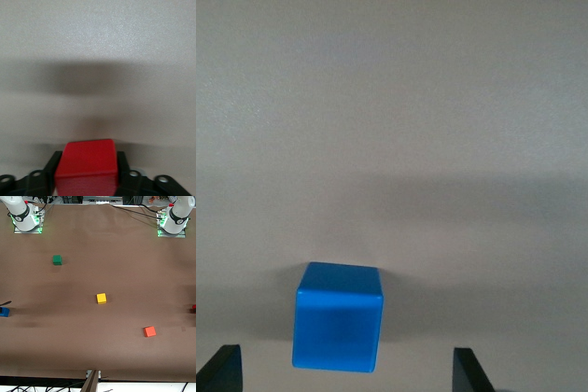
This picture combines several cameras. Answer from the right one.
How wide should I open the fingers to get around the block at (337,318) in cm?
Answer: 4.9
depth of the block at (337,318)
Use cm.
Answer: 20.4
